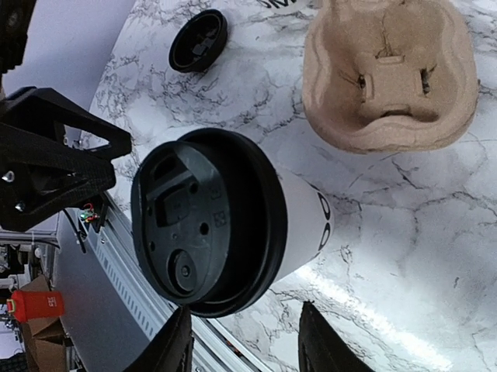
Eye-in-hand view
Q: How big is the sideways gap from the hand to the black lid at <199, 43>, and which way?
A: Left: 5.4 cm.
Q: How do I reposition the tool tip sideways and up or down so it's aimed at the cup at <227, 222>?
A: Left: 0.6 cm, up: 3.5 cm.
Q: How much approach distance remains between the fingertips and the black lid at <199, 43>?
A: Approx. 29.2 cm.
